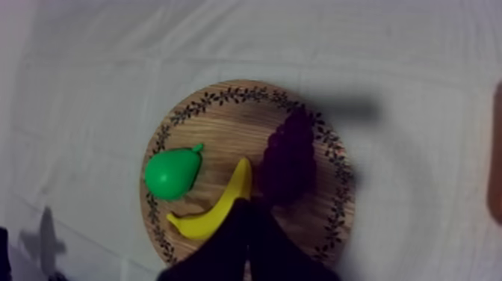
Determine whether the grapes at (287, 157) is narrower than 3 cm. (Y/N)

N

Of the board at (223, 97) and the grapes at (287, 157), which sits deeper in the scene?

the board

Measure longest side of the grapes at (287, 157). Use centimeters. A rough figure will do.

9 cm

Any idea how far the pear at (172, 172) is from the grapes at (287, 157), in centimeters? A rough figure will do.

15 cm

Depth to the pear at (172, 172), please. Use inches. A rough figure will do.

14 in

